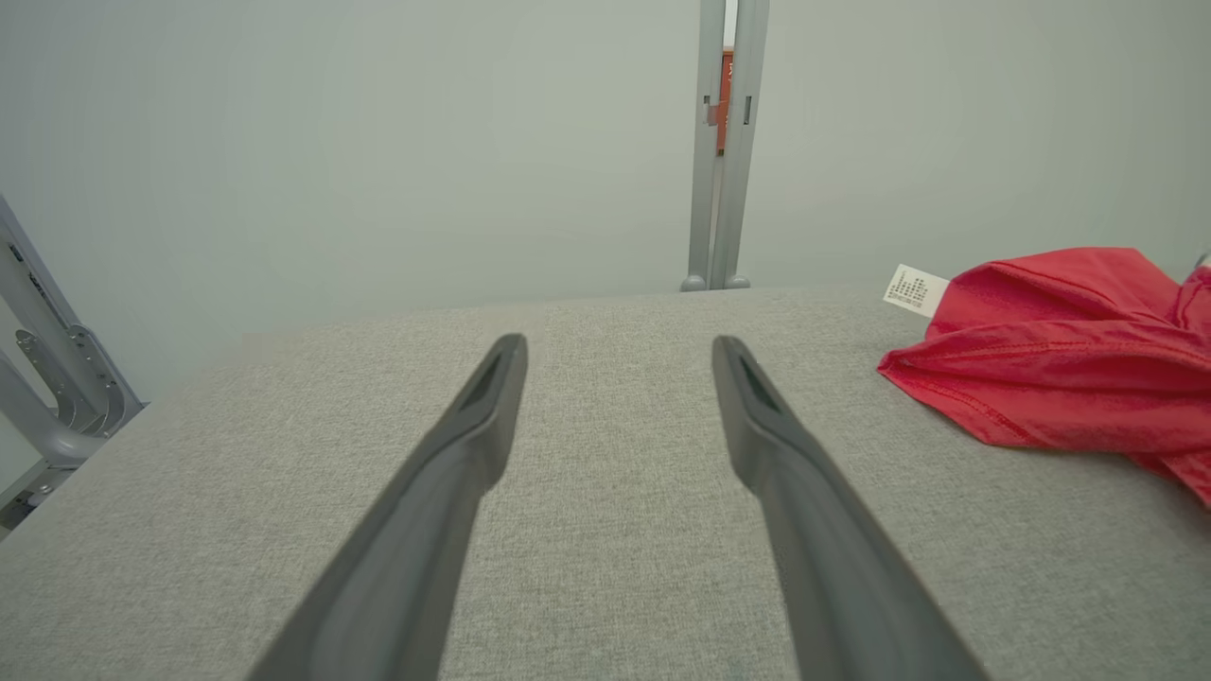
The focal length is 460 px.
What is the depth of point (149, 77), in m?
0.547
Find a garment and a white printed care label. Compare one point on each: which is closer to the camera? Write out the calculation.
Garment: at (1061, 357), depth ≈ 22.2 cm
White printed care label: at (914, 289), depth ≈ 29.1 cm
Depths: 22.2 < 29.1
Answer: garment
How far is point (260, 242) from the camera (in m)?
0.665
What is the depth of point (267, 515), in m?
0.230
